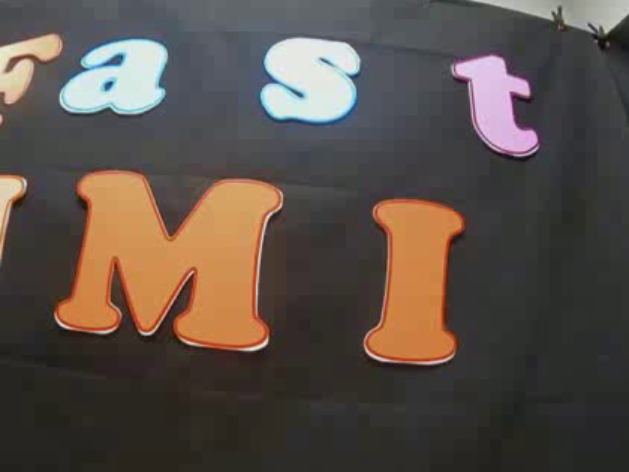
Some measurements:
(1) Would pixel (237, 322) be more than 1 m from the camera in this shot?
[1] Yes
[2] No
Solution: [2]
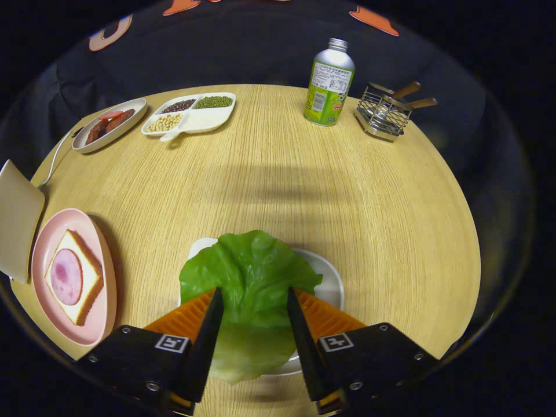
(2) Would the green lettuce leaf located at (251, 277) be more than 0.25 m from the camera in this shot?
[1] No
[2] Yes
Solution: [1]
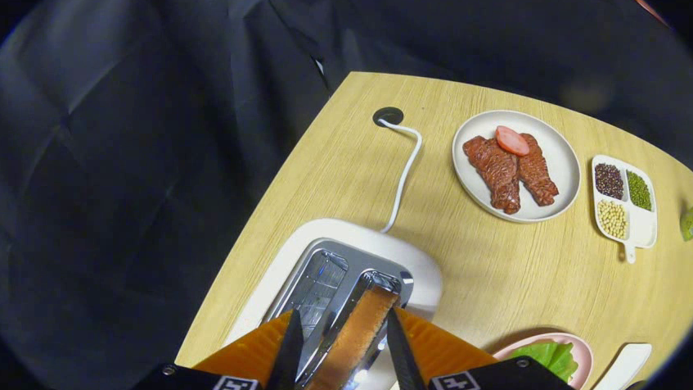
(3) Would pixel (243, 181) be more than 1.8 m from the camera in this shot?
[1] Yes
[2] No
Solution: [2]
